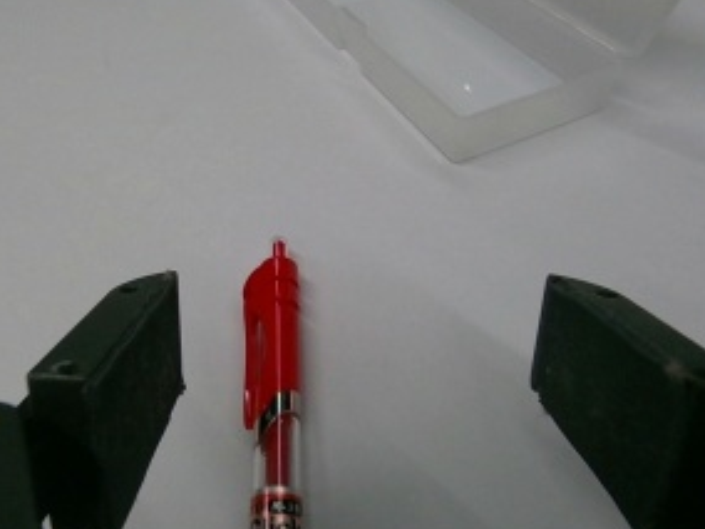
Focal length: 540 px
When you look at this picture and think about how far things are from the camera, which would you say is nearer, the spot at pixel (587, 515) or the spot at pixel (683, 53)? spot at pixel (587, 515)
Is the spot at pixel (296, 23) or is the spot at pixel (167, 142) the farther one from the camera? spot at pixel (296, 23)
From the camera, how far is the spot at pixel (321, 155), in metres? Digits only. 0.202
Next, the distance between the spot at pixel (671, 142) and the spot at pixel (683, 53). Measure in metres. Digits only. 0.062
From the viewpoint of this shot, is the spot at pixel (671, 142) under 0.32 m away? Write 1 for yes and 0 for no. 1
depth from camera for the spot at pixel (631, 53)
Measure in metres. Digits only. 0.215
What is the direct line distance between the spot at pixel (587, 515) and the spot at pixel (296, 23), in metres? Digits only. 0.239
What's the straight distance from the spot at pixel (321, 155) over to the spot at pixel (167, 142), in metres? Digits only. 0.063
